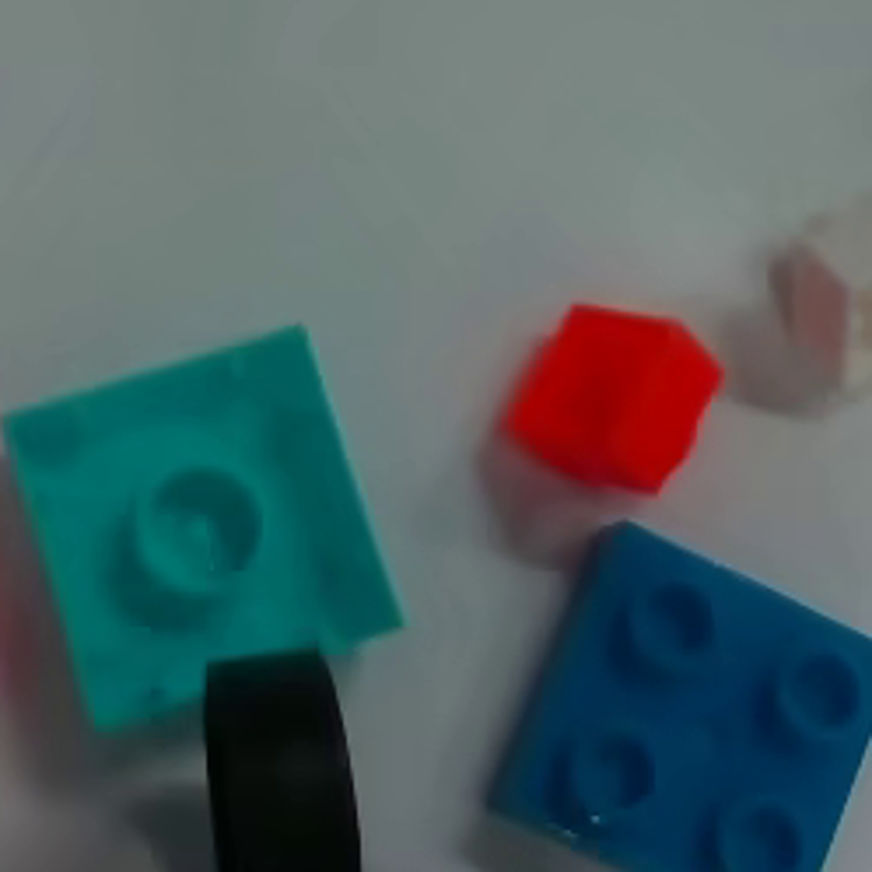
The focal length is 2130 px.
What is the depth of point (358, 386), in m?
0.220
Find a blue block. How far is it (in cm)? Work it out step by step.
Position in the image: (695, 726)
Edges: (551, 662), (847, 798)
Size in the image = sqrt((847 - 551)**2 + (798 - 662)**2) = 326 px
Real size ~ 3.1 cm
Distance = focal length * real size / size in the image = 2130 * 3.1 / 326 = 20.3 cm
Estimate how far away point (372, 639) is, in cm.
21.5
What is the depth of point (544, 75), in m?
0.231
